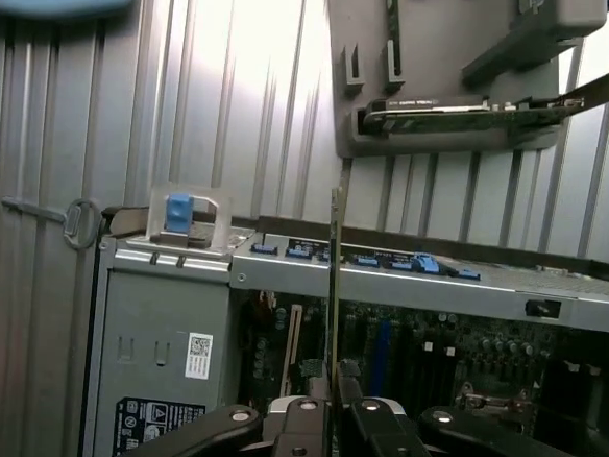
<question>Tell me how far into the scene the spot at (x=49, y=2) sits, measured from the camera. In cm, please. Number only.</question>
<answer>33.0</answer>
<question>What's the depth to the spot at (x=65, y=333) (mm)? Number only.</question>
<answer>388</answer>
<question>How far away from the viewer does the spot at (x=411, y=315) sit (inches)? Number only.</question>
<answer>14.9</answer>
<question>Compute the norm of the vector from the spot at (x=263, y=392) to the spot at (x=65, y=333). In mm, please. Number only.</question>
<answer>198</answer>
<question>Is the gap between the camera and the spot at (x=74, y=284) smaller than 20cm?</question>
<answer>No</answer>
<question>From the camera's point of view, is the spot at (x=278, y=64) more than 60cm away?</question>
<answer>No</answer>
